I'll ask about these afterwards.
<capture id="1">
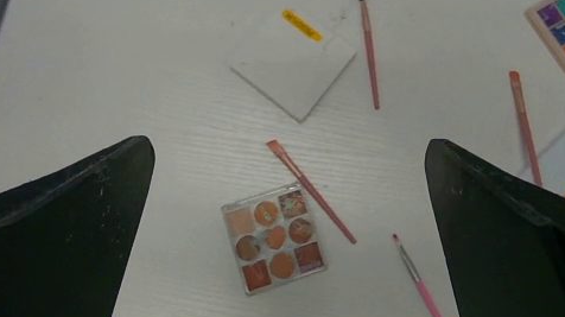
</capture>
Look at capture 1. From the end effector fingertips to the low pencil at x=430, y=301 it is ten inches.
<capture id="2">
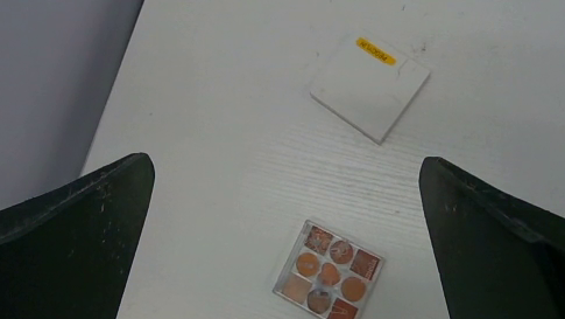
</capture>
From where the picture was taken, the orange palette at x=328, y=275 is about fourteen inches away.
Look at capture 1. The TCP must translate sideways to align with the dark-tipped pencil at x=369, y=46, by two inches to the right.
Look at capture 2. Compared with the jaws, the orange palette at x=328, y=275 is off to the right.
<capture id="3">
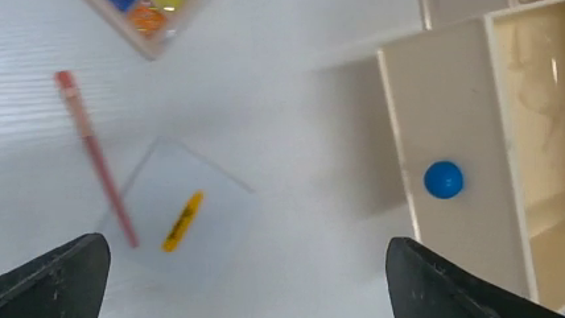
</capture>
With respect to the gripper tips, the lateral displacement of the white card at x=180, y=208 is two inches to the left.
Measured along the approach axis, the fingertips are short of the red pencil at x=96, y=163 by four inches.
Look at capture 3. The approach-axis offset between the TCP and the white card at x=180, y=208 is four inches.
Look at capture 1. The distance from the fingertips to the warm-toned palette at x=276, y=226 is nine inches.
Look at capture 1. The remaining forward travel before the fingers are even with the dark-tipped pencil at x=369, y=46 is eight inches.
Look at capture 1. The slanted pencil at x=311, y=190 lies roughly nine inches from the fingertips.
